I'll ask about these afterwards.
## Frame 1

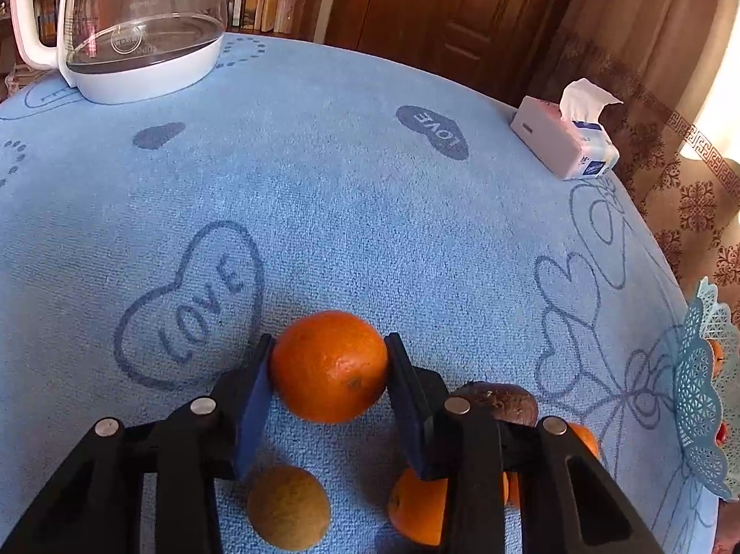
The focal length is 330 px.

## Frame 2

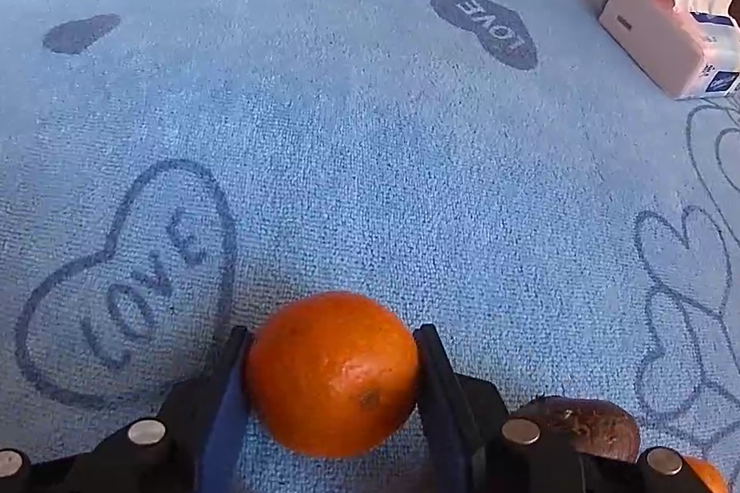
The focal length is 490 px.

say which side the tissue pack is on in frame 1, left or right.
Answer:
right
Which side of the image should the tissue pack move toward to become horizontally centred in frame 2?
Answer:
left
